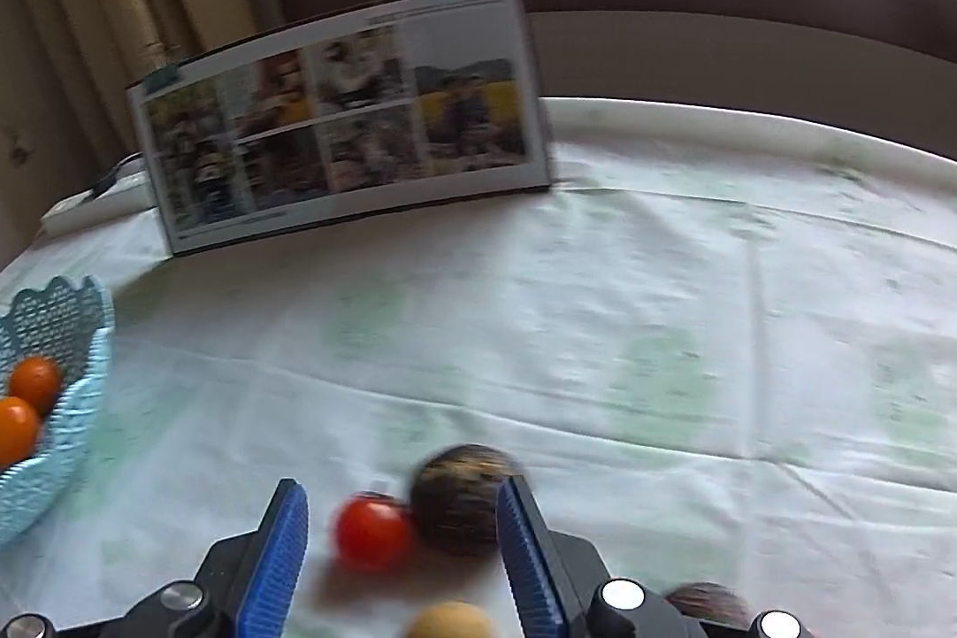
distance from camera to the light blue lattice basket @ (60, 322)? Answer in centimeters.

30.8cm

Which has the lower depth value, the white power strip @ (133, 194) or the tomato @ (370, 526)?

the tomato

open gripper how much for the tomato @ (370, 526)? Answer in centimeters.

2.6cm

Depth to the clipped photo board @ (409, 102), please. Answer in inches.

12.8in

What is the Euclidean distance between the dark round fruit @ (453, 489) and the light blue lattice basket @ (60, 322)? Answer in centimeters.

28.6cm

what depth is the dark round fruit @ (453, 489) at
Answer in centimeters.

17.1cm

